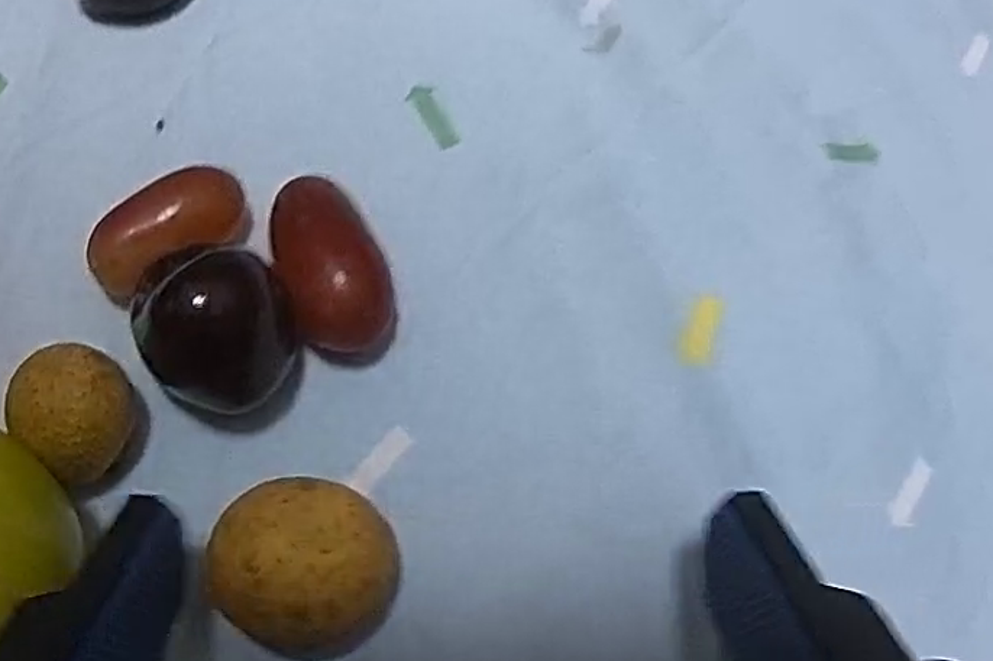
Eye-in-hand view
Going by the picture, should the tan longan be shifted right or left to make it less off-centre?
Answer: right
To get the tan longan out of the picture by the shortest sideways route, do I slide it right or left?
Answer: left
